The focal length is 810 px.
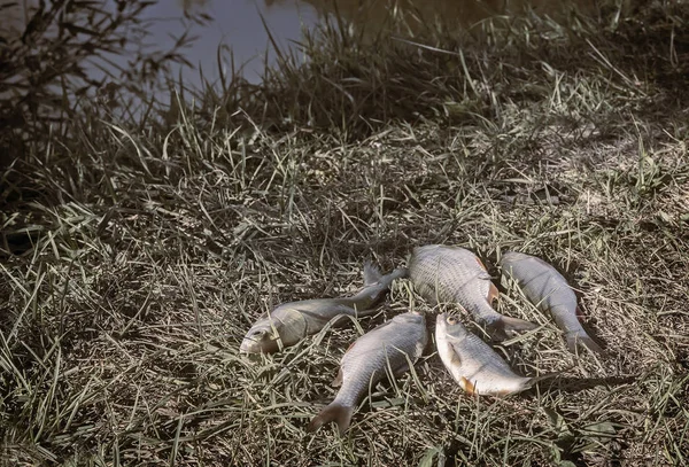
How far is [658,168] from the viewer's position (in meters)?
3.65

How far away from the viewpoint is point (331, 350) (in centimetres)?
300

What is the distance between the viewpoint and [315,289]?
133 inches

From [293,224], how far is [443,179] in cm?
77

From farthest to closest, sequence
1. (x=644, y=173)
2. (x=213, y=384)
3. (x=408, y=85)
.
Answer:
(x=408, y=85) → (x=644, y=173) → (x=213, y=384)

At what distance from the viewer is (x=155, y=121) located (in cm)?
425

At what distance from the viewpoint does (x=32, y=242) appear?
141 inches

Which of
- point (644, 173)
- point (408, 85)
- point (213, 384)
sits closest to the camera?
point (213, 384)

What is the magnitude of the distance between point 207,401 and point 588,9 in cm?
360

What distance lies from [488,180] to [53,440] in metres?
2.20

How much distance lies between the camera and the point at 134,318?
3217mm

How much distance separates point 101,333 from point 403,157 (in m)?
1.69

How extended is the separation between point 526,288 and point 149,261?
160cm

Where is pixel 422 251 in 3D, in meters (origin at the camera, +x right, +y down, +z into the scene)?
(0.31, 0.07, 3.24)

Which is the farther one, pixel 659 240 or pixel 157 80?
pixel 157 80

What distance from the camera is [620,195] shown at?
11.8 feet

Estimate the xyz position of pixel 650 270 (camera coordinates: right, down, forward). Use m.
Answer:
(1.23, 0.15, 3.25)

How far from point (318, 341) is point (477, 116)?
1.84m

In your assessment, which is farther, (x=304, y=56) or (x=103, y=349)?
(x=304, y=56)

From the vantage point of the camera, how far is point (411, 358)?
2.84 metres

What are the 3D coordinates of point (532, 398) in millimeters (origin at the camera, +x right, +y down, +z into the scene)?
(626, 551, 2707)

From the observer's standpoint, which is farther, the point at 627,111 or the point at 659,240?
the point at 627,111

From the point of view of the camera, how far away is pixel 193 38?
531 cm
